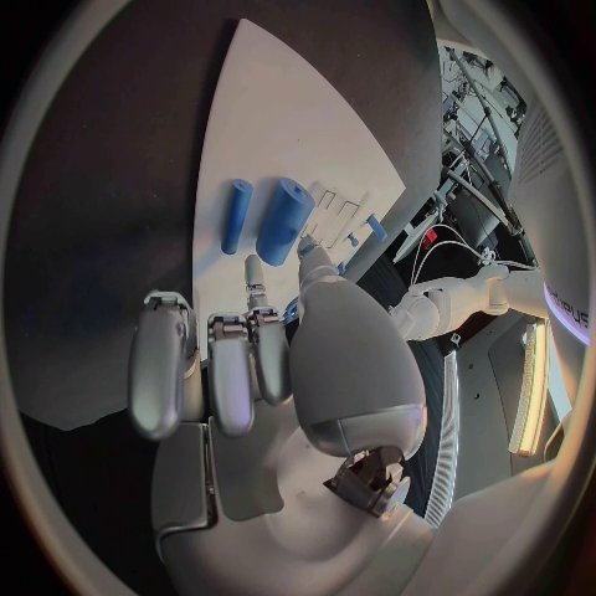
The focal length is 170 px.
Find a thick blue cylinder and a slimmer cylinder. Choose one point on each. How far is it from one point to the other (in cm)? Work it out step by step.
Thick blue cylinder: at (282, 222), depth: about 12.7 cm
Slimmer cylinder: at (237, 215), depth: about 10.7 cm
Gap in the image plane: about 3.0 cm
Depth gap = 12.7 - 10.7 = 2.0 cm
Distance = sqrt(gap in the image plane^2 + depth gap^2) = sqrt(3.0^2 + 2.0^2) = 3.6 cm
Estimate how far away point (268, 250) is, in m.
0.145
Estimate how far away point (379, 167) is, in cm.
18.6
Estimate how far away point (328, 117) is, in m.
0.100
